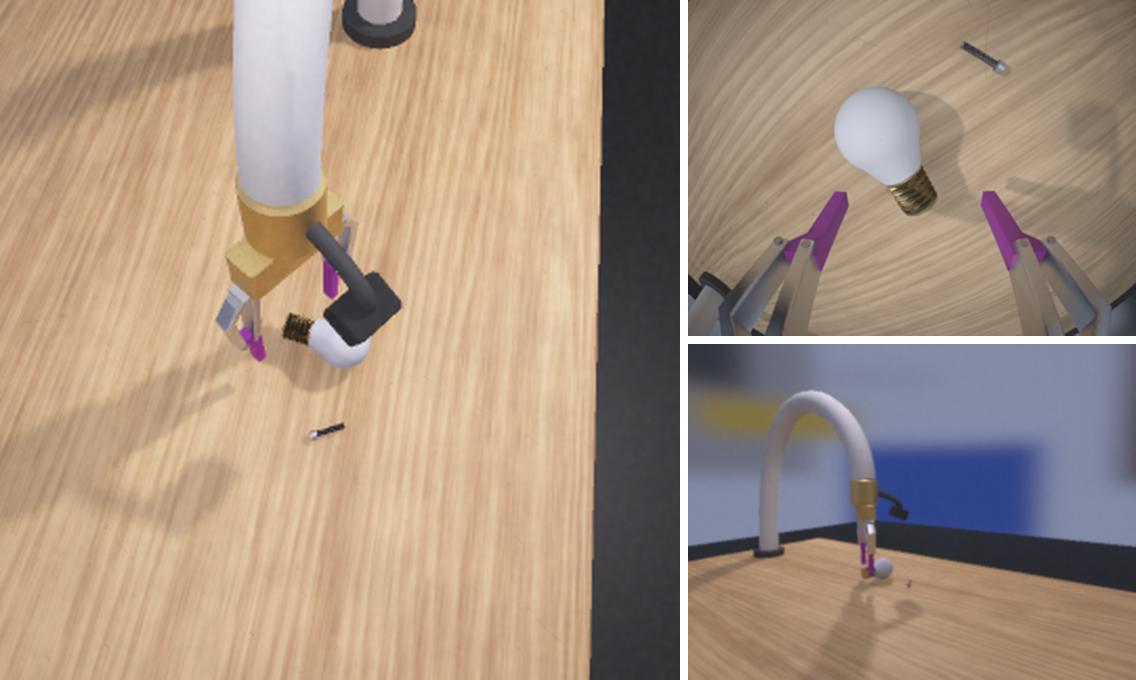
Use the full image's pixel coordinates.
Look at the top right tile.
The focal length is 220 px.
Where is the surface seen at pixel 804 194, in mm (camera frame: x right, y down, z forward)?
(-90, 22, 165)

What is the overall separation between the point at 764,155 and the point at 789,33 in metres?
0.098

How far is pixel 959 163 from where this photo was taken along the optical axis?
0.156 m

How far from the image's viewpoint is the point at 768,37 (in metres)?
0.114

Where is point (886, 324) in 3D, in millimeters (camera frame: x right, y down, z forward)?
(-37, 225, 256)

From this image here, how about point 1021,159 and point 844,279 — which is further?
point 844,279

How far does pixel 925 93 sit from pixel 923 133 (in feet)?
0.090

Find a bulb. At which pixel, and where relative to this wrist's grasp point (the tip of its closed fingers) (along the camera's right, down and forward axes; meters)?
(886, 145), offset (-0.014, -0.029, -0.028)

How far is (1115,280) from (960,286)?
388mm

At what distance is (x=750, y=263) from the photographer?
0.686 feet

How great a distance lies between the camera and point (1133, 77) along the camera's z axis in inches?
4.73

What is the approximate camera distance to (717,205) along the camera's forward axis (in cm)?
17.2

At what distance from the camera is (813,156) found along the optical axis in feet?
0.499

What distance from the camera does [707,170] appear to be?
0.155m

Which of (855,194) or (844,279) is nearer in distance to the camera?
(855,194)

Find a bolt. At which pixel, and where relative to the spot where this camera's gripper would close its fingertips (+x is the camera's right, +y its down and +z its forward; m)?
(984, 57), offset (0.044, -0.088, -0.009)

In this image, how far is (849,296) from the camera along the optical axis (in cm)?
22.4

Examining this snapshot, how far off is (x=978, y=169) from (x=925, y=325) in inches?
9.95

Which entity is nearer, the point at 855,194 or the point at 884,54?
the point at 884,54
